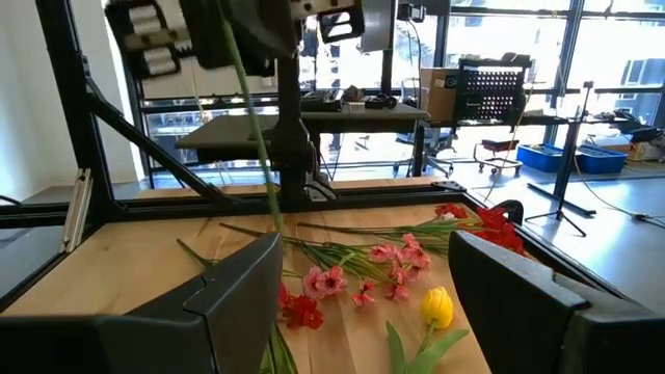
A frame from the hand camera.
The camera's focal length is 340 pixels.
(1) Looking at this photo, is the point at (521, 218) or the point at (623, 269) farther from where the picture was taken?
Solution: The point at (623, 269).
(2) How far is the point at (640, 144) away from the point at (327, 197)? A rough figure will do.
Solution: 480 centimeters.
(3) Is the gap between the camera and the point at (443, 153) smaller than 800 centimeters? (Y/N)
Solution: Y.
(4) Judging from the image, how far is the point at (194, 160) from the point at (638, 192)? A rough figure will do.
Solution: 408 centimeters.
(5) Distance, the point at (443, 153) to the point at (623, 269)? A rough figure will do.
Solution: 194 centimeters.
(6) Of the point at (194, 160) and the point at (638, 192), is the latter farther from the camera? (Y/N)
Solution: Y.
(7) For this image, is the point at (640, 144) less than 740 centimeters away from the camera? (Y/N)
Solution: Y.
